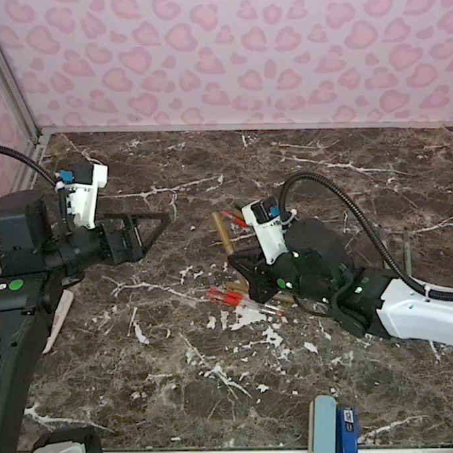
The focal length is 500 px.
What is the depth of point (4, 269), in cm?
59.4
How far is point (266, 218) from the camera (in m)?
0.713
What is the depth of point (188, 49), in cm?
110.0
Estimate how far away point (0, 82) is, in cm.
111.1
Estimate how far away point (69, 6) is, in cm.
102.0
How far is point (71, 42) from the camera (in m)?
1.081
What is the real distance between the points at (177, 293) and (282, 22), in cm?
59.5
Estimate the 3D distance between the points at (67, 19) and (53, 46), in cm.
8.2
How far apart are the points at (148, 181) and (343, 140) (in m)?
0.476
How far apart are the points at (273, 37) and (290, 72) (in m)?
0.104
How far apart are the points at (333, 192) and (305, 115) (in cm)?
67.5
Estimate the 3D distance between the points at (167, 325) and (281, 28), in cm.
64.5
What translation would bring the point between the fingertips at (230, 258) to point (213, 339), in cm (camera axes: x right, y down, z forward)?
-3.3, 16.2, 8.1
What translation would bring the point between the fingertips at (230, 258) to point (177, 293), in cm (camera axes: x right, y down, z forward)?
-10.7, 9.3, 13.9
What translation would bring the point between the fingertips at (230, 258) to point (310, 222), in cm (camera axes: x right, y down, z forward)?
11.1, -7.4, -15.5
